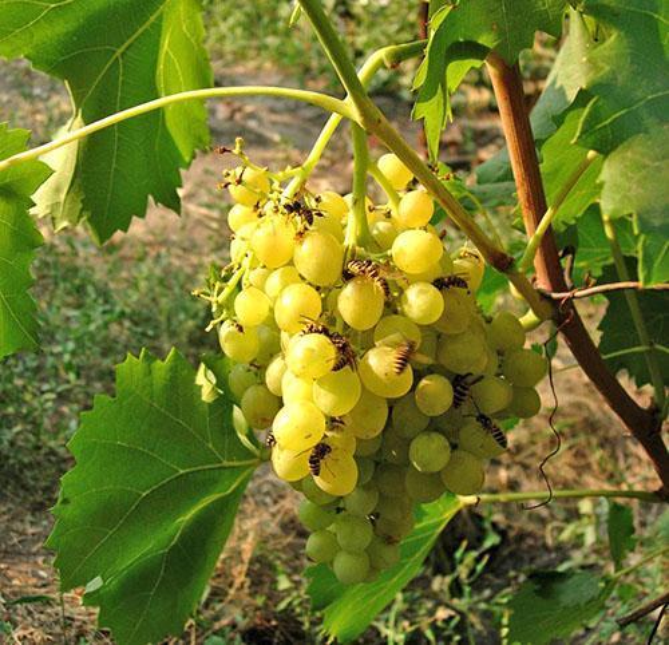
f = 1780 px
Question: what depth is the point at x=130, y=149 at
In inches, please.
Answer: It's 25.6 in away.

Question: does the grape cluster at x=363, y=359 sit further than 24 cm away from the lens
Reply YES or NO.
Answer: YES

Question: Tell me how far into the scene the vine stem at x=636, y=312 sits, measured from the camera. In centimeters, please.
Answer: I'd estimate 65.1 cm.

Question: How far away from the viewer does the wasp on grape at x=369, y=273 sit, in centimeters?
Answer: About 53.0 cm from the camera.

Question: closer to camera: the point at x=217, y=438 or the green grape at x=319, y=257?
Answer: It's the green grape at x=319, y=257.

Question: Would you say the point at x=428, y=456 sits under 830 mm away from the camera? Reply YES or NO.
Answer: YES

